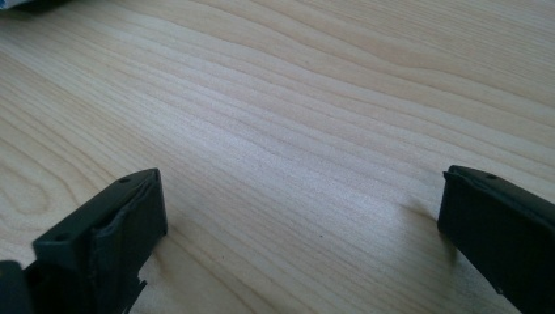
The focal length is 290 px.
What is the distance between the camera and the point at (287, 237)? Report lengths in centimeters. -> about 9.3 centimeters
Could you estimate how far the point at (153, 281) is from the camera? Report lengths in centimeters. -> about 8.7 centimeters
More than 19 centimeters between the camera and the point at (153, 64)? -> no
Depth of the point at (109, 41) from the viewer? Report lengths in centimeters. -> about 13.6 centimeters
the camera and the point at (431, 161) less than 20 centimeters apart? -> yes
